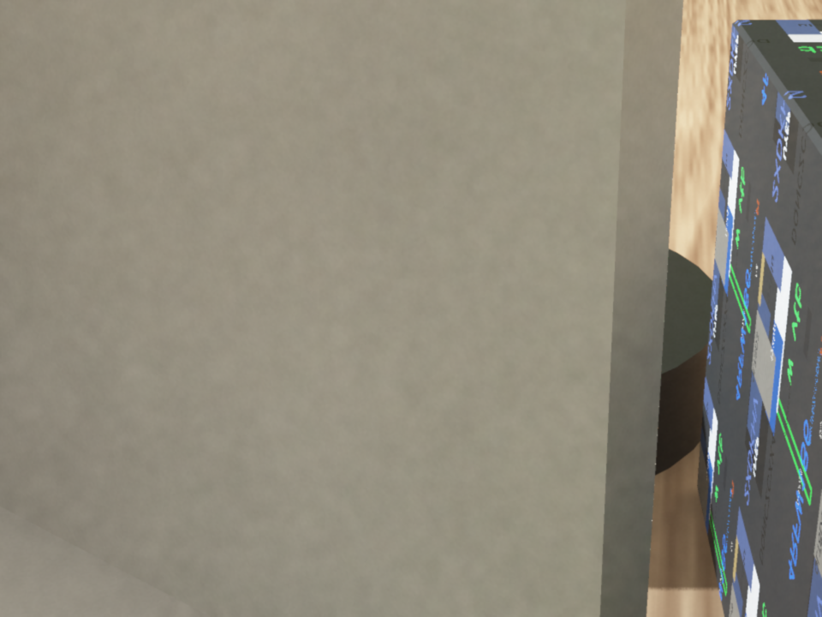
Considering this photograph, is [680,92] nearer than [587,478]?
No

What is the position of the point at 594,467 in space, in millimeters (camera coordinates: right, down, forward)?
(21, 18, 149)

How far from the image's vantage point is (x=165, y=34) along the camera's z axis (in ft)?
0.557

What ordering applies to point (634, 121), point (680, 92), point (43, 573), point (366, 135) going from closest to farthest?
point (634, 121) < point (366, 135) < point (43, 573) < point (680, 92)

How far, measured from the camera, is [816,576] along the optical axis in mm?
153

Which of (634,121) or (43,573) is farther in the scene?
(43,573)

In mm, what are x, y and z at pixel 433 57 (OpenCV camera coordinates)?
(3, -28, 143)

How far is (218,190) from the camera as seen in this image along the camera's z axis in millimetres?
174

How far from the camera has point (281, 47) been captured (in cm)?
15.7

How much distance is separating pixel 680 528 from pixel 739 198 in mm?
72

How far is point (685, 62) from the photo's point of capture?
619 mm

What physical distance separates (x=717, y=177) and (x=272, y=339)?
12.19 inches

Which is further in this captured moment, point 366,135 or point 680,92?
point 680,92

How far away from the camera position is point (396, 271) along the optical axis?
158mm

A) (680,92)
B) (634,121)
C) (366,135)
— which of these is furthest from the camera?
(680,92)

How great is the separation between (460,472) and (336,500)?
0.025 metres

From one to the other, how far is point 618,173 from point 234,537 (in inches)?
3.75

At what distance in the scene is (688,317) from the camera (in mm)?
287

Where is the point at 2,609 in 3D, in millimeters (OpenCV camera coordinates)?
(-68, 50, 213)

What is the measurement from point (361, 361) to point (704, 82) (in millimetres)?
451

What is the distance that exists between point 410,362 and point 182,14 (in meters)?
0.054

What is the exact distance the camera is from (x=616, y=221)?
0.445 feet

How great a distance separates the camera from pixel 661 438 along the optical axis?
26.8 cm
